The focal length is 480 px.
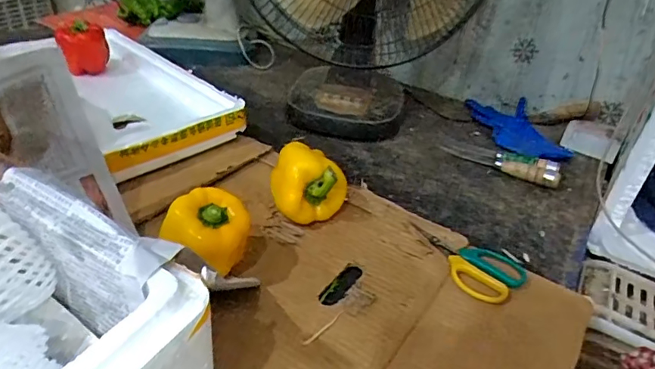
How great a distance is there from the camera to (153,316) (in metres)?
0.261

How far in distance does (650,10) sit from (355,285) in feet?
1.830

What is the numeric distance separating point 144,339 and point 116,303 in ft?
0.207

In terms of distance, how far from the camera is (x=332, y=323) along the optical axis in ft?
1.553

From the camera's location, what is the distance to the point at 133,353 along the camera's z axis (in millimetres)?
249

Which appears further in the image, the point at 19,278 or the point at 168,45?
the point at 168,45

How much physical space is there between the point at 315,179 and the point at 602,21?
1.596ft

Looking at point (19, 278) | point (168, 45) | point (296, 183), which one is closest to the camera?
point (19, 278)

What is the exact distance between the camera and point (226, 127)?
2.221ft

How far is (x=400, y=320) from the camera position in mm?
488

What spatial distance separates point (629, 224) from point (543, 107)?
0.756 feet

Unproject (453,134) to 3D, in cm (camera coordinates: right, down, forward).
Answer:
(20.1, -8.0, 76.7)

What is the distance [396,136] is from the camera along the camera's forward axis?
75.9 centimetres

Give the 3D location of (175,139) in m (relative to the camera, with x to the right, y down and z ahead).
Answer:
(-0.202, -0.060, 0.640)

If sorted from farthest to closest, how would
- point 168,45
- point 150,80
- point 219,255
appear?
point 168,45 → point 150,80 → point 219,255

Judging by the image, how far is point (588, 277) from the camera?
62.8cm

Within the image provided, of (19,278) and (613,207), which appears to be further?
(613,207)

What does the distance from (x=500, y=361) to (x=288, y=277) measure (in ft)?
0.739

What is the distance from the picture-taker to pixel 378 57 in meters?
0.696

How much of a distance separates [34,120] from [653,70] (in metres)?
0.775

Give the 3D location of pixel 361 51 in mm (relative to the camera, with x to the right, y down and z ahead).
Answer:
(53, -204, 735)

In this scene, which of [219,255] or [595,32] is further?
[595,32]

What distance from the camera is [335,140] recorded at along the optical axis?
73.4cm
